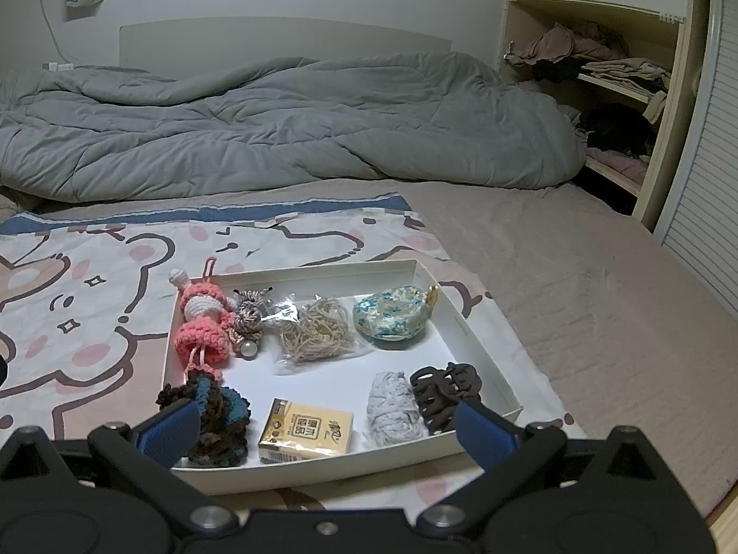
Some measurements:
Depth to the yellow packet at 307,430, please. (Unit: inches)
Close to 12.8 in.

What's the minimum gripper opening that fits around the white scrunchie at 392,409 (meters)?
About 0.044 m across.

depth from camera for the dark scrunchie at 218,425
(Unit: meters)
I'd estimate 0.306 m.

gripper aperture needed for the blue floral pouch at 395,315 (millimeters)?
It's about 95 mm across.

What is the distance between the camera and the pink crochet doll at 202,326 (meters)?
It's 0.397 m away.

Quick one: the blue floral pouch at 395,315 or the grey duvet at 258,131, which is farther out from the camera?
The grey duvet is more distant.

